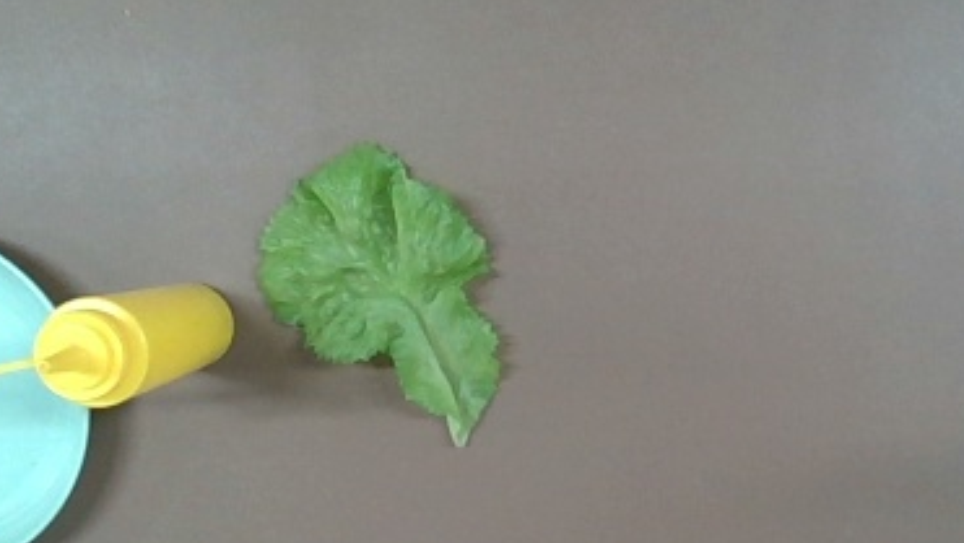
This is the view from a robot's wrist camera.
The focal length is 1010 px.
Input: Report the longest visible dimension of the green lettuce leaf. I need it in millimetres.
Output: 144 mm
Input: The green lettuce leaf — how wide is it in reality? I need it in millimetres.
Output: 102 mm
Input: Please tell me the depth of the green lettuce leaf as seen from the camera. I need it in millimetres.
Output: 549 mm
